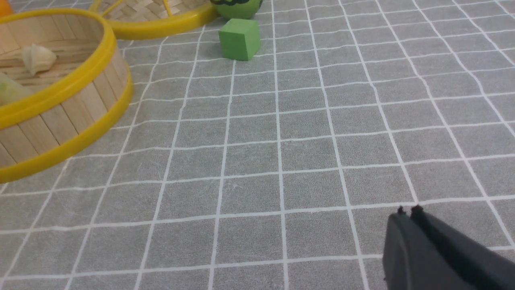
How wide is the green cube seen at (x=238, y=33) where the fingers would close on it, in millimeters? about 50 millimetres
Estimate how far from the lens the green cube seen at (x=238, y=33) is. (in millimeters) about 424 millimetres
